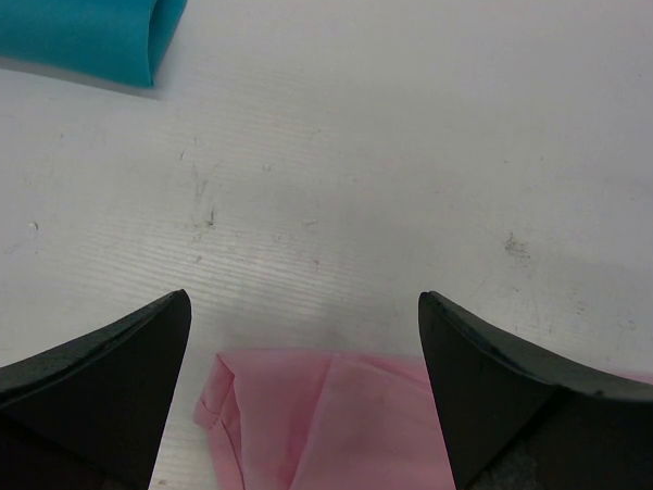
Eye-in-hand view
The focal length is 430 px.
**What's the depth of the spot at (406, 354) in this frame, in centimetres? Just the number.**
25.7

**Report the depth value at the spot at (463, 335). Report lengths in centimetres. Just the number.**
10.3

**What's the distance from my viewpoint to the spot at (305, 2), in centimetres? Just the number.**
28.1

**Which has the lower depth value, the spot at (608, 9) or the spot at (136, 434)?**
spot at (136, 434)

**Could you estimate how far the spot at (548, 300) is from the camera, in centimetres? Just the number.**
27.6

**So how far away from us is the spot at (164, 108) in this picture, in centimetres? Just the number.**
25.7

**Length of the straight line joining the spot at (463, 335) and the spot at (164, 108), in centimetres? Just the number.**
22.7

